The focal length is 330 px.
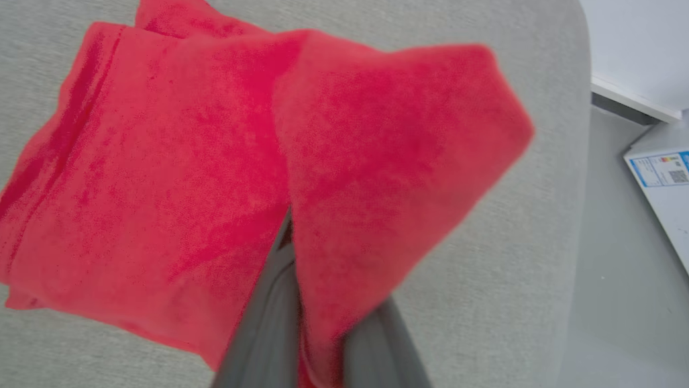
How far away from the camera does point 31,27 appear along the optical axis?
0.554 feet

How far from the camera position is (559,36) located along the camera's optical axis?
275mm

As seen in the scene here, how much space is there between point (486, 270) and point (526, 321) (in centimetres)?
4.6

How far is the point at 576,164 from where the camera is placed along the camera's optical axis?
260 mm

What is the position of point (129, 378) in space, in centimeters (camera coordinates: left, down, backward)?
(12.3, 10.6, -17.7)

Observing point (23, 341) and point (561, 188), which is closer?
point (23, 341)

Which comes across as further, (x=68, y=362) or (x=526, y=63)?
(x=526, y=63)

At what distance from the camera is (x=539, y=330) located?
23.7 centimetres

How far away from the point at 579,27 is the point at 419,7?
154 millimetres

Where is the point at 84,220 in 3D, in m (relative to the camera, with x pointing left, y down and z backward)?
(0.129, 0.013, -0.151)

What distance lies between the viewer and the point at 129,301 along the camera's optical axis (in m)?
0.150

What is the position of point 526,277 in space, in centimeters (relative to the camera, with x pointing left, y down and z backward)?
(-12.6, 5.8, -23.9)

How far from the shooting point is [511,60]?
255 mm

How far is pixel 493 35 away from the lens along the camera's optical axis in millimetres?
254

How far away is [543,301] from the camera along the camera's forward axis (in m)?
0.240

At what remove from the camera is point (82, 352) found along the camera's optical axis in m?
0.171

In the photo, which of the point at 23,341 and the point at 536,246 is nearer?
the point at 23,341

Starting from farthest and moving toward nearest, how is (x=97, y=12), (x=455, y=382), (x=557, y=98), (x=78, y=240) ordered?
(x=557, y=98) → (x=455, y=382) → (x=97, y=12) → (x=78, y=240)

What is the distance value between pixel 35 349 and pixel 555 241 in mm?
339

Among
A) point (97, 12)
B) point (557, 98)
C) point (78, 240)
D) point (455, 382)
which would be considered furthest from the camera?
point (557, 98)

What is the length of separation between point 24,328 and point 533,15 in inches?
16.36

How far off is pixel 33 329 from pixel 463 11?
1.157ft
